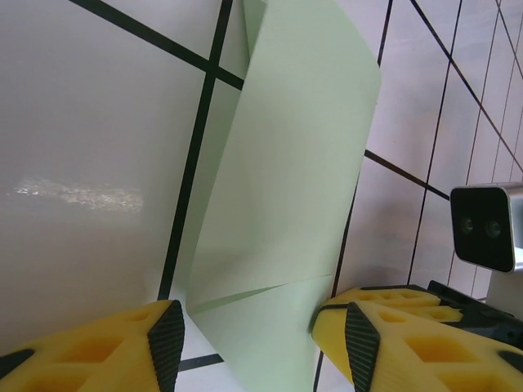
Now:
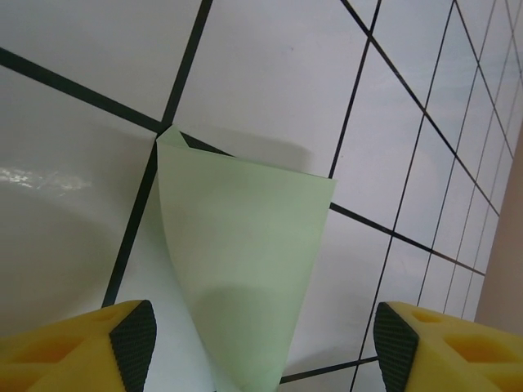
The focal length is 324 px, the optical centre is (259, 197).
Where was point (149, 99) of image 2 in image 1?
[196, 34]
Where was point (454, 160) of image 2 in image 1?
[480, 111]
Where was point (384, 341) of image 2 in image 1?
on the gripper
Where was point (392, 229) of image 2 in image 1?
[426, 182]
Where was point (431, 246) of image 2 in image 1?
hidden
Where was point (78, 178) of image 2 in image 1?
[136, 115]
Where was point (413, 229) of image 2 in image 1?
[444, 182]
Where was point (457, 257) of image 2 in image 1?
hidden
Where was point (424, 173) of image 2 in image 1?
[452, 124]
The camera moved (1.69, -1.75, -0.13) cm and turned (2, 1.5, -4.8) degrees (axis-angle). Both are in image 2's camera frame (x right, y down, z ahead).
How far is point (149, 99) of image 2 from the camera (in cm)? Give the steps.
Match in image 1: (196, 34)
Lens distortion: small
With the camera's turn undone = (196, 34) rotated by (-2, -1.5, 4.8) degrees = (202, 42)
Shift in y = 42 - 99 = -57 px
Pixels from centre = 42 - 197 = -155 px
Depth = (focal length * move down - pixels from centre * move ahead) / shift = (324 * (-1.75) - (-155) * (-0.13)) / (-57) = (-567 - 20.15) / (-57) = -587.15 / (-57) = 10.3 cm
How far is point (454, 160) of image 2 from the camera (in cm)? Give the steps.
Match in image 1: (480, 111)
Lens distortion: small
With the camera's turn undone = (480, 111) rotated by (-2, -1.5, 4.8) degrees = (472, 142)
Shift in x = 472 - 454 = 18 px
Pixels from centre = 472 - 259 = 213 px
Depth = (focal length * move right - pixels from centre * move ahead) / shift = (324 * 1.69 - 213 * (-0.13)) / 18 = (547.56 - (-27.69)) / 18 = 575.25 / 18 = 32.0 cm
